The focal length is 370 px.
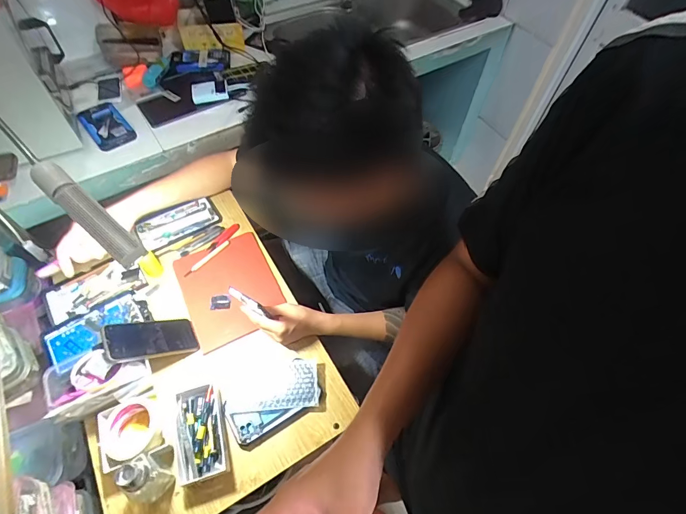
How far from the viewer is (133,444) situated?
0.63 metres

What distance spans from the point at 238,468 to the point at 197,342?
251 millimetres

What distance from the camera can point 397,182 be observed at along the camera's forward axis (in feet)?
1.74

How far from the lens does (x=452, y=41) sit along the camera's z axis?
1.06 meters

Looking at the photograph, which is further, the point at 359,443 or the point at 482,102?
the point at 482,102

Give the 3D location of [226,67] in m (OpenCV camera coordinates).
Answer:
(-0.315, -0.513, 1.001)

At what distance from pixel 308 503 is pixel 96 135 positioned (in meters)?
0.95

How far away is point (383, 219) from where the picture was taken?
59.3cm

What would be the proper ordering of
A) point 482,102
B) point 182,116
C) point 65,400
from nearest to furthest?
point 65,400
point 182,116
point 482,102

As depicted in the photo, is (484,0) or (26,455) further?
(484,0)

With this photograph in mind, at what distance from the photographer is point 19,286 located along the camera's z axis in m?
0.78

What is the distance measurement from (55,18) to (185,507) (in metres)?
1.12

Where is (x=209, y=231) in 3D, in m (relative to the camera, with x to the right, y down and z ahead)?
(-0.324, -0.062, 0.902)

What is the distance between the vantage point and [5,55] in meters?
0.69

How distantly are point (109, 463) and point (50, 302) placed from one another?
1.262 feet

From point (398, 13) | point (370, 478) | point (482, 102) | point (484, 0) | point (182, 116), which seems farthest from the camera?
point (482, 102)

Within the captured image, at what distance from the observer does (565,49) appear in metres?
1.14

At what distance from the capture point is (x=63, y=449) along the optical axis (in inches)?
28.45

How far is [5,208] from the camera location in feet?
2.56

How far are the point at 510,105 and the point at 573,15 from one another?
470mm

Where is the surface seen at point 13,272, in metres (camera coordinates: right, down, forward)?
(-0.686, 0.033, 0.771)

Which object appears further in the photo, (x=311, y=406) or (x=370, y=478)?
(x=311, y=406)

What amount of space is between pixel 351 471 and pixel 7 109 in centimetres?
98.0
